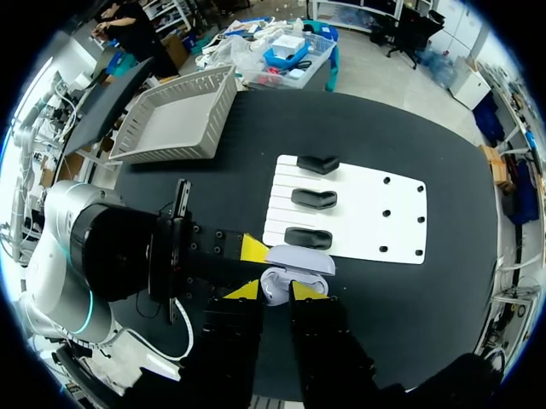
Measured in 3D, the distance from the surface at (377, 113) to the surface at (261, 69) is 0.507 m.
The z-distance from the camera to the surface at (359, 316) is 0.252 m.
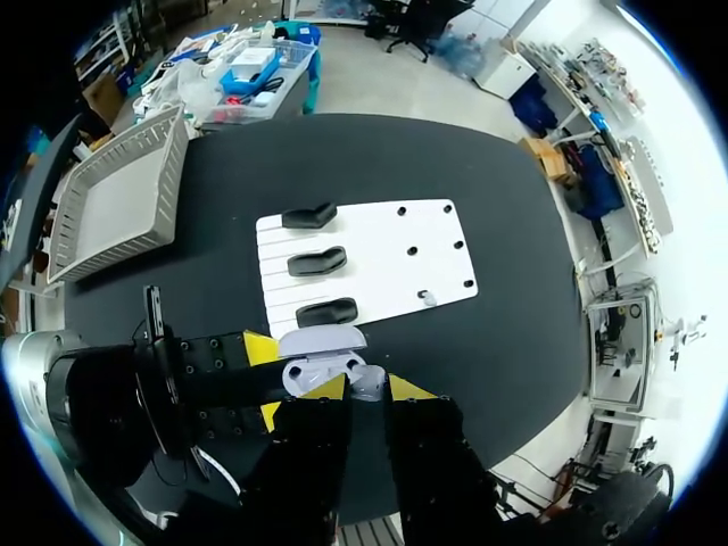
Measured in 3D, the distance from the surface at (336, 332) to the surface at (334, 150) is 0.325 m.
The z-distance from the camera to the surface at (411, 184) is 0.357 m.
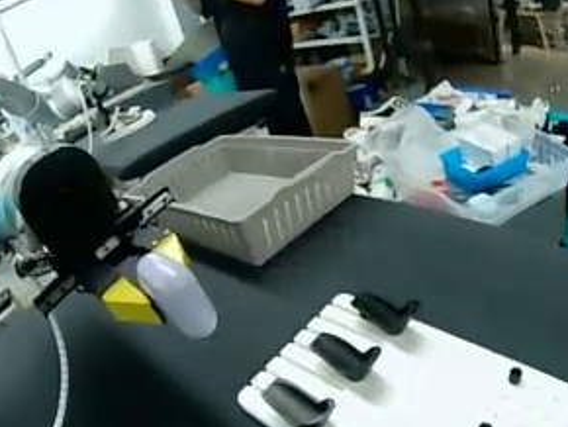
Measured in 3D, the distance from the surface at (77, 347) to the surface at (508, 171) is 0.829 m.
The z-distance from the camera to the surface at (77, 347) is 0.487 m.
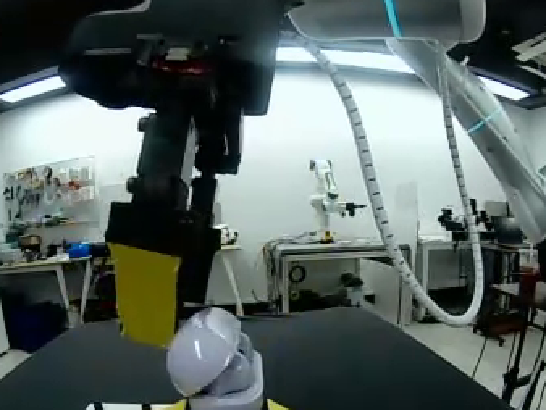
Measured in 3D, the distance from the surface at (218, 280) to the surface at (184, 260) is 3.123 m.
The z-distance from the camera to the surface at (121, 212) is 0.094 m.
